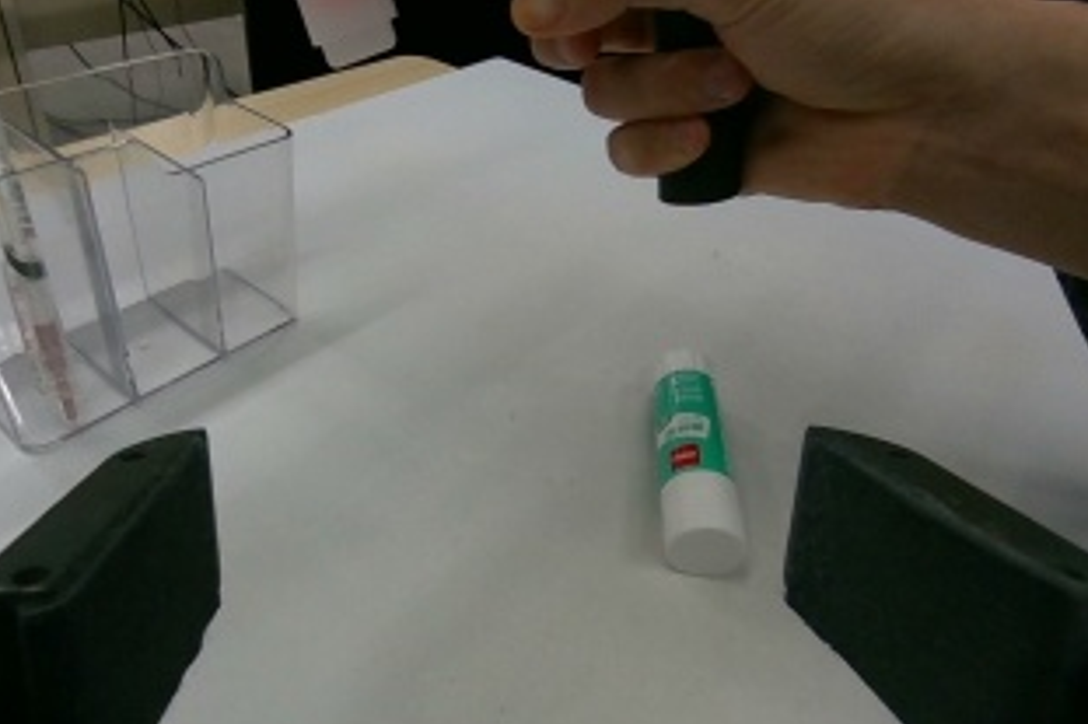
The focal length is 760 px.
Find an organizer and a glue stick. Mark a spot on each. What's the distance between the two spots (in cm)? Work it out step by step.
Organizer: pixel (138, 187), depth ≈ 24.7 cm
Glue stick: pixel (697, 508), depth ≈ 24.8 cm
Difference in the image plane ≈ 21.1 cm
Depth difference = 24.8 - 24.7 = 0.1 cm
Distance = √(difference in the image plane² + depth difference²) = √(21.1² + 0.1²) = 21.1 cm
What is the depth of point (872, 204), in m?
0.21
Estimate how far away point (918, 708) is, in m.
0.08
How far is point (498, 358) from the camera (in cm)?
33.7
